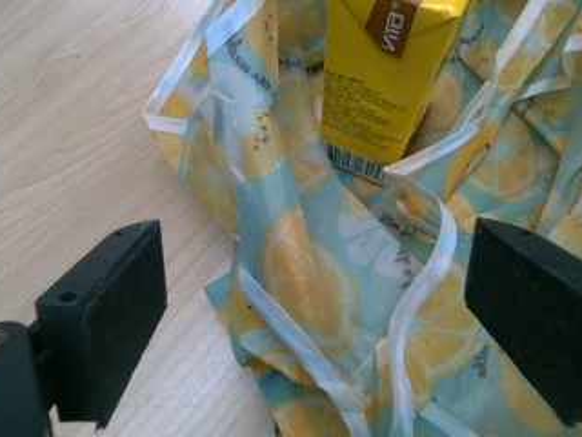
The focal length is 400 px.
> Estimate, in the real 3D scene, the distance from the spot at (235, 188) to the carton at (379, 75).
66 mm
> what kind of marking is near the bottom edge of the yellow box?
a barcode
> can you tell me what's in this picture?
a yellow drink carton sits on a crumpled, fruit-print sheer fabric on a light wood-look table, with two black gripper fingers at the sides.
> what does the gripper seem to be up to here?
it seems to be reaching down to grab the thin printed fabric on the table.
